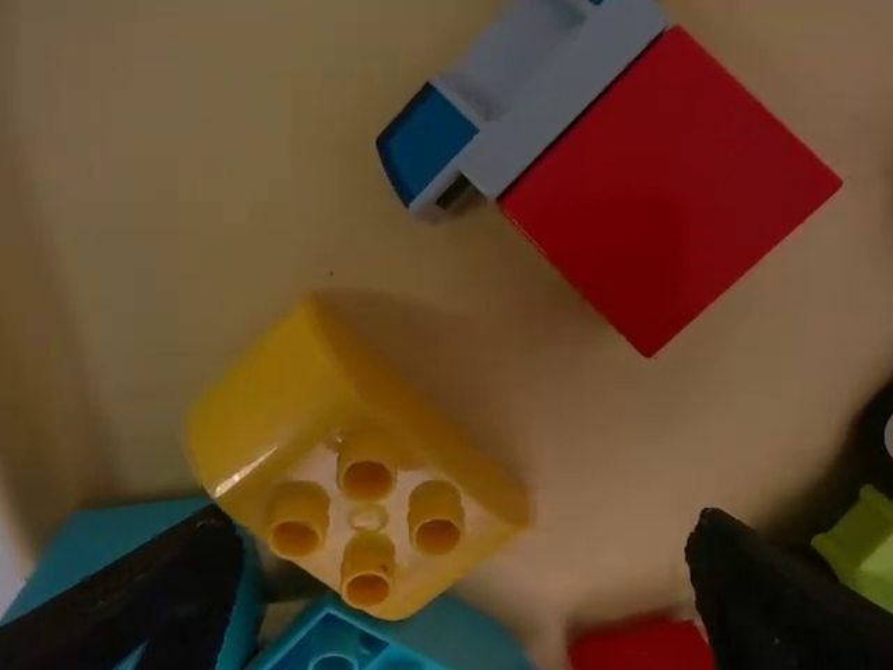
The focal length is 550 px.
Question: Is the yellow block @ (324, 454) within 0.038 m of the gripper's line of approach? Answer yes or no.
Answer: yes

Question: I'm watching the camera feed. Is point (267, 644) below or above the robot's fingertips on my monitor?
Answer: Point (267, 644) appears below the robot's fingertips in the shot.

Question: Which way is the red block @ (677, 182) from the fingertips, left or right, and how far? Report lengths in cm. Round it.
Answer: 3 cm to the right, roughly.

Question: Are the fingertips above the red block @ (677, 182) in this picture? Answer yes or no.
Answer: No.

